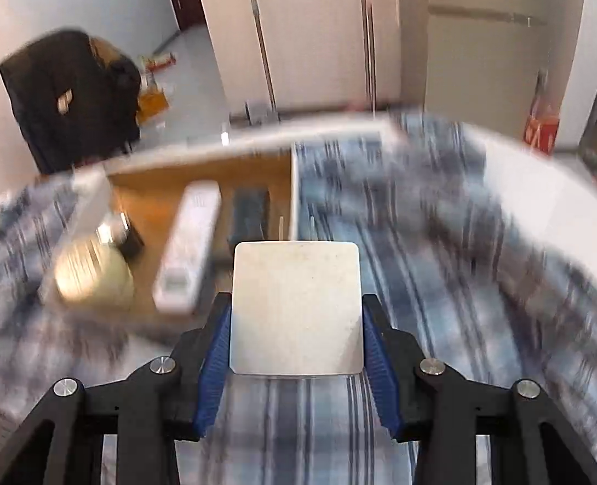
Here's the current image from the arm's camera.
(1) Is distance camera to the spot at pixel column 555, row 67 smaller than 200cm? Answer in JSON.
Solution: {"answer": true}
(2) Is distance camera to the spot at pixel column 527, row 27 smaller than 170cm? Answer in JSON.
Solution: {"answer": true}
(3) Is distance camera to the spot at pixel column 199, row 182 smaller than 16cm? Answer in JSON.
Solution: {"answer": false}
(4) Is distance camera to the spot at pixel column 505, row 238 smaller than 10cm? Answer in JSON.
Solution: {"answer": false}
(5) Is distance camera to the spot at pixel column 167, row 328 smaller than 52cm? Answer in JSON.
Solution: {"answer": true}
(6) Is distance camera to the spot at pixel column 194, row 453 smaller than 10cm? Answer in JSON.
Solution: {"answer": false}
